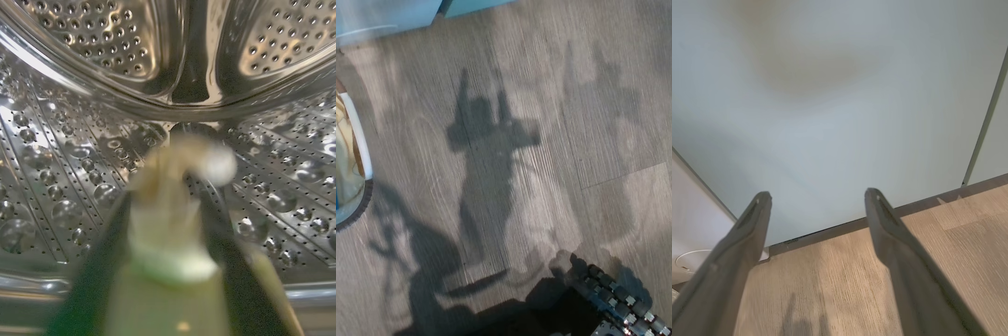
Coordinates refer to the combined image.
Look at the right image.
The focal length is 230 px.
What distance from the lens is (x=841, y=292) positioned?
455 millimetres

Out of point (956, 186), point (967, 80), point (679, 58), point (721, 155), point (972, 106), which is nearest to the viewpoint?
point (679, 58)

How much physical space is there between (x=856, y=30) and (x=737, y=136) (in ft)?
0.57

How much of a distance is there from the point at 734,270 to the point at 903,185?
1.263 feet

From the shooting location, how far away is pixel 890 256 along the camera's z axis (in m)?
0.08

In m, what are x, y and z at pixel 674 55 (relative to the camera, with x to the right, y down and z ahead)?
(-0.148, -0.101, 0.186)

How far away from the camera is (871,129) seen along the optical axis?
31.1cm

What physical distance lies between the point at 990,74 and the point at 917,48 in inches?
4.78

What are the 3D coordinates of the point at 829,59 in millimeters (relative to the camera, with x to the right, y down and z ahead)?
(-11, -110, 231)

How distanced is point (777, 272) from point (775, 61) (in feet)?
1.46

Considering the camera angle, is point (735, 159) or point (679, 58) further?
point (735, 159)

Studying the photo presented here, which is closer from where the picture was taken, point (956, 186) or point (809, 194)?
point (809, 194)

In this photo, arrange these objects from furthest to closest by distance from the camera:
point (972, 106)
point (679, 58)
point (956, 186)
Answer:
point (956, 186) → point (972, 106) → point (679, 58)

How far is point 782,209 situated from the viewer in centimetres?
37.9

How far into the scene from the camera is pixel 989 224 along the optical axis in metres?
0.52

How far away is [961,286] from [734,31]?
0.53 m

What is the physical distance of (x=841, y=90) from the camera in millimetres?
259

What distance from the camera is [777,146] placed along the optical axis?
287mm

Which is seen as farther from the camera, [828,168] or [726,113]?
[828,168]

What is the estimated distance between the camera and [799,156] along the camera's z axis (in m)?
0.31

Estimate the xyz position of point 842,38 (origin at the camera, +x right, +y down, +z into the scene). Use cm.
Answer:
(0.2, -12.6, 22.1)

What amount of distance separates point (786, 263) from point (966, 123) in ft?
1.47

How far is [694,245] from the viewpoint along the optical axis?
38.7cm
